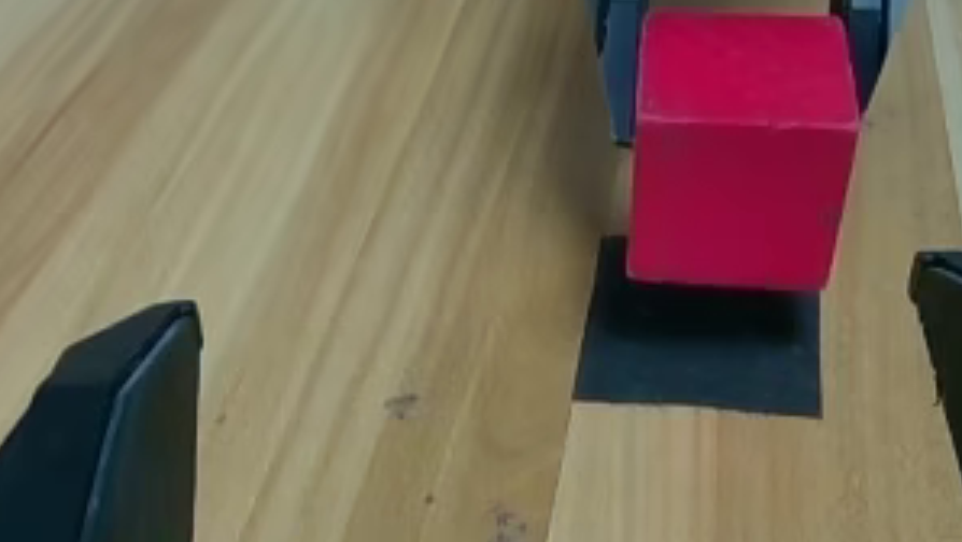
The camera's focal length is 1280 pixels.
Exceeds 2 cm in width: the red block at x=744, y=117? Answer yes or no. yes
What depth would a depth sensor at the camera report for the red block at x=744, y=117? 23 cm
